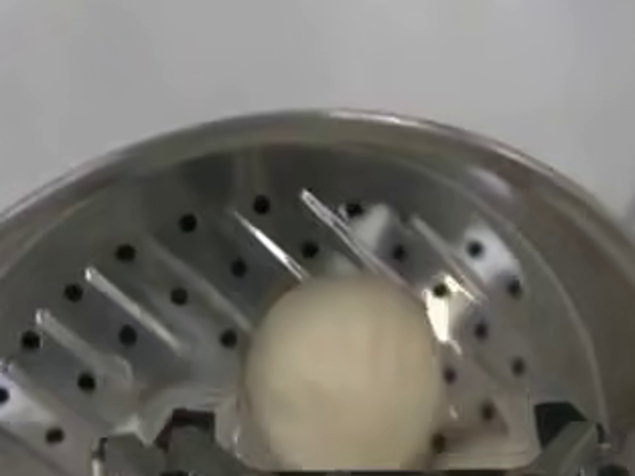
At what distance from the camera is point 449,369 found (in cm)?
26.9

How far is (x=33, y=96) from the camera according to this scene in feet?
1.23

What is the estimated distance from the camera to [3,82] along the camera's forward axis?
1.214ft

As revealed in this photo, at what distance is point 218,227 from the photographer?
24.7 centimetres

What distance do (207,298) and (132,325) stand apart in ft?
0.09

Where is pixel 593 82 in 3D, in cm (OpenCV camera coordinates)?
(18.3, -10.3, 43.9)

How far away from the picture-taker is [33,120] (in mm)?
375

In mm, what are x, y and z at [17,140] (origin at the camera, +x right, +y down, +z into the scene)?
(-165, -53, 374)

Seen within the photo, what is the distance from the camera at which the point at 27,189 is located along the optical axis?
37.7 cm

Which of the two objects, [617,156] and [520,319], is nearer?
[520,319]

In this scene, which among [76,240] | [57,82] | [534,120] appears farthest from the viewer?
[534,120]

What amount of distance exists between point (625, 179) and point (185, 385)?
341 mm

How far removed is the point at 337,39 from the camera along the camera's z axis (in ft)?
1.33

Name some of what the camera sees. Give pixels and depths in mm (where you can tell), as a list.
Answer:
- steamer [74,377]: 244 mm
- baozi [339,377]

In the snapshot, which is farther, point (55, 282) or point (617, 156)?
point (617, 156)

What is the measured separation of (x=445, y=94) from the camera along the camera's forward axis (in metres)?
0.42

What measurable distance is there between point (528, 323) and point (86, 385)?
0.566ft

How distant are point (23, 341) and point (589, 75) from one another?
14.80 inches
